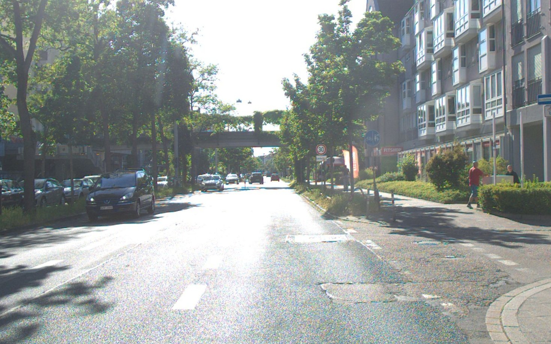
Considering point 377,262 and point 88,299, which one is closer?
point 88,299

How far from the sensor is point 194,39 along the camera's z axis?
151 feet

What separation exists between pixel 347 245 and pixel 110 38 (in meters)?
24.3

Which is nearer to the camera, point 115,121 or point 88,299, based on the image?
point 88,299

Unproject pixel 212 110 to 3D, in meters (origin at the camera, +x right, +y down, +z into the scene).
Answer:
(-6.79, -6.34, 65.80)

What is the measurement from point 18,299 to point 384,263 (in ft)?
17.9

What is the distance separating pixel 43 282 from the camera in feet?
28.5

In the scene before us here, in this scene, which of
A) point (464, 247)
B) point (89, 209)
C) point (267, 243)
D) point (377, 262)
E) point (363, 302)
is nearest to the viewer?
point (363, 302)

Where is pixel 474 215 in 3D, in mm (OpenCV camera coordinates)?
(6287, 1309, 19016)

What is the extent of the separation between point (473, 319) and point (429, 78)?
45.6 metres

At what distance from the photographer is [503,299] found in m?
7.19

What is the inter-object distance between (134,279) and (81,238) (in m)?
6.97

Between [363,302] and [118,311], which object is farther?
[363,302]

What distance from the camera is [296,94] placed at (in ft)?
97.7

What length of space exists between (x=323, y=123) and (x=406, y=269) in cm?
2159

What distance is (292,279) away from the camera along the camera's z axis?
28.0 feet

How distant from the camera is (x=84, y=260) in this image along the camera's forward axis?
35.1 ft

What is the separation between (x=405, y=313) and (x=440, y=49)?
3961 cm

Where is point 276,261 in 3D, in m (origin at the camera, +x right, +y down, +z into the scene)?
(0.02, 1.43, 10.22)

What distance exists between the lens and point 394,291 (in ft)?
25.1

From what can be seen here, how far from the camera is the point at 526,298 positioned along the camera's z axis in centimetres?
716

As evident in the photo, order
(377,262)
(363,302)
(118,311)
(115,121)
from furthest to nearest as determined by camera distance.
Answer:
(115,121) → (377,262) → (363,302) → (118,311)

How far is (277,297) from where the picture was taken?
7259 millimetres
